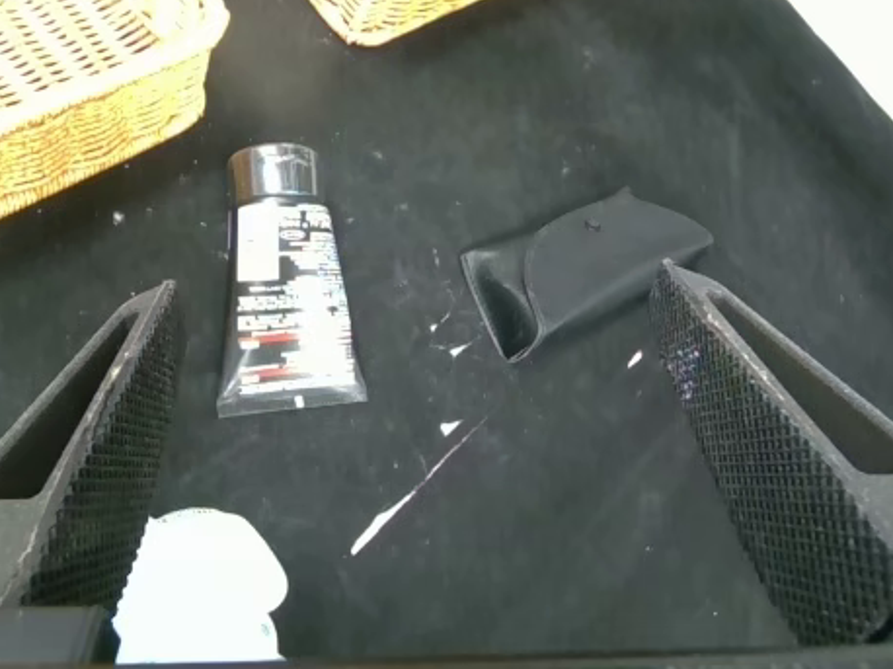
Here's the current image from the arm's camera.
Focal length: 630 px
The z-distance from the camera to the tube at (289, 359) is 0.31 m.
The real-world width of the black pouch at (558, 275) is close to 0.06 m.
